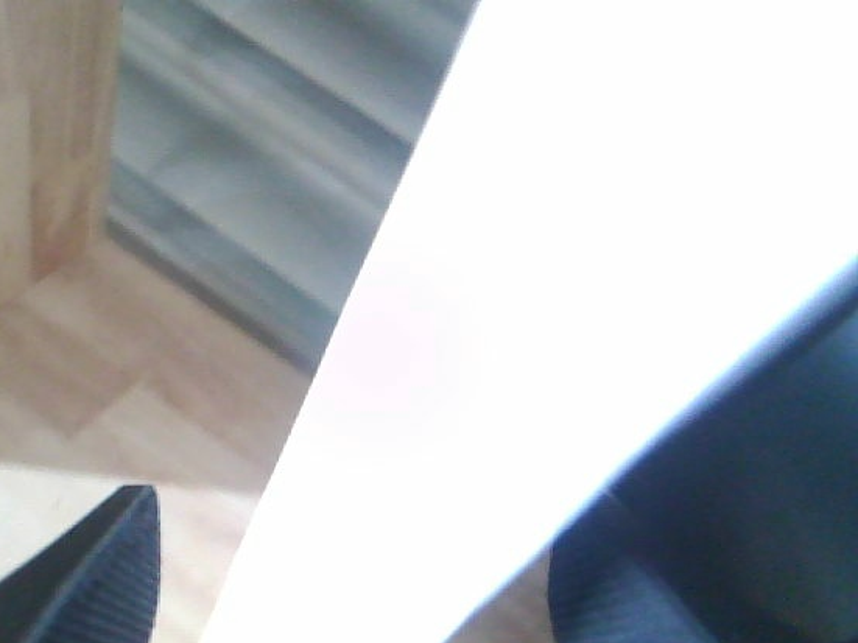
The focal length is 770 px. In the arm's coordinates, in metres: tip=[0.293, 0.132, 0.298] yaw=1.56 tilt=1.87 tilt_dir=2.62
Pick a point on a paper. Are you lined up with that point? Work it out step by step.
Paper: at (562, 312)
Going straight down, the gripper lands at: (381, 557)
Gap right in the picture ≈ 0.032 m
Gap up in the picture ≈ -0.047 m (as if seen from straight overhead; perspective puts the point's pixel above the landing spot)
Picture right, in the arm's axes = (cos(yaw), sin(yaw)) = (cos(1.56), sin(1.56)) = (0.011, 1.000)
Picture up, in the arm's axes = (-sin(yaw), cos(yaw)) = (-1.000, 0.011)
Move = gap right * picture right + gap up * picture up = 0.032 * (0.011, 1.000) + (-0.047) * (-1.000, 0.011) = (0.047, 0.031) m
Goal = tip + move = (0.293, 0.132) + (0.047, 0.031) = (0.340, 0.163) m
Distance to move = sqrt(0.047^2 + 0.031^2) = 0.056 m
Lined up (within 0.02 m)? 0.056 >= 0.02, so no
